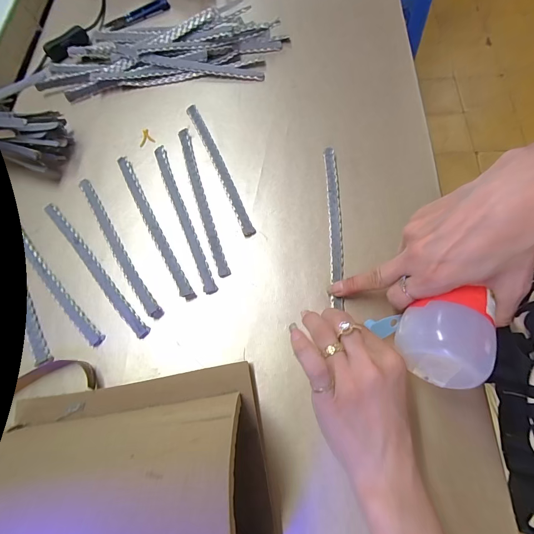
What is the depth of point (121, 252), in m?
0.33
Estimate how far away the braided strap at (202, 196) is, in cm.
34.6
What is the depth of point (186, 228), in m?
0.34
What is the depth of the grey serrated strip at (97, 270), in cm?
32.6
